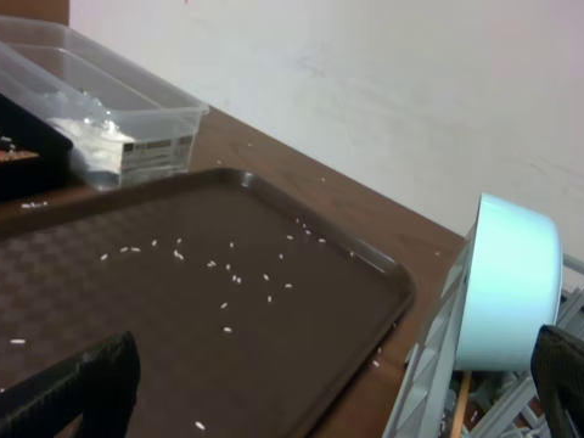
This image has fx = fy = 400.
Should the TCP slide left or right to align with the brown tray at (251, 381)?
Confirmed: left.
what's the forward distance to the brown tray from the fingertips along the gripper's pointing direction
I'd say 5.3 inches.
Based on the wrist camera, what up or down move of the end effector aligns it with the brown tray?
6.0 inches down in the wrist view.
